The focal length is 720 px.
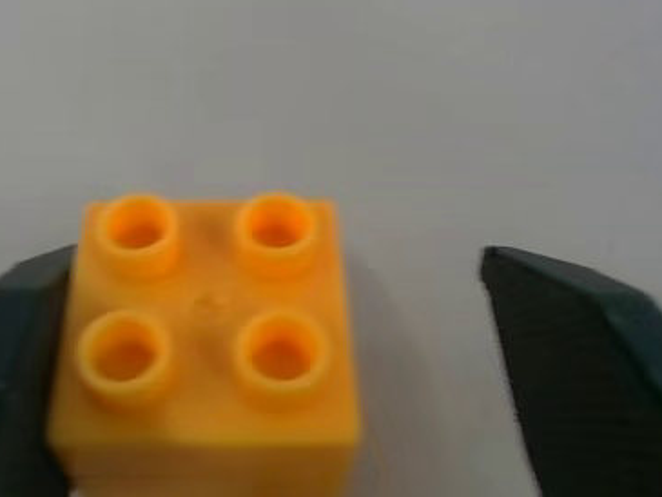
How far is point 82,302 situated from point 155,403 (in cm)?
1.5

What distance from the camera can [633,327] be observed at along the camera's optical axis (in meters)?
0.073

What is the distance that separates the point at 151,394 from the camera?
0.074m

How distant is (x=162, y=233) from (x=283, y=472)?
0.033 meters

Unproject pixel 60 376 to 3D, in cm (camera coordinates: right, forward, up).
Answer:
(-3.0, 7.7, -1.4)

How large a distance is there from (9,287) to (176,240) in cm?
2.0

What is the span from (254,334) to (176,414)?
0.46 inches

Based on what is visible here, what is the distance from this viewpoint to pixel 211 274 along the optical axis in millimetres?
87

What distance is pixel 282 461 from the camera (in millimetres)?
79

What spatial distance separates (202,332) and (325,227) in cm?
2.1

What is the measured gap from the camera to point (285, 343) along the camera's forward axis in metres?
0.080

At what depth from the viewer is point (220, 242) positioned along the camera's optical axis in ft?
0.294

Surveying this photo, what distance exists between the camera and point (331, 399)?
3.10 inches

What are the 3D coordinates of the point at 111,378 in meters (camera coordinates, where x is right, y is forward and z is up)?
(-0.024, 0.078, -0.014)

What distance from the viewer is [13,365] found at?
0.066m

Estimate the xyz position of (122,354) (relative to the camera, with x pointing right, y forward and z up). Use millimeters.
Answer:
(-23, 78, -12)

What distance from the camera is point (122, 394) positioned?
2.83 inches

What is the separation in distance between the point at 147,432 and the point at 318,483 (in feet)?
0.072
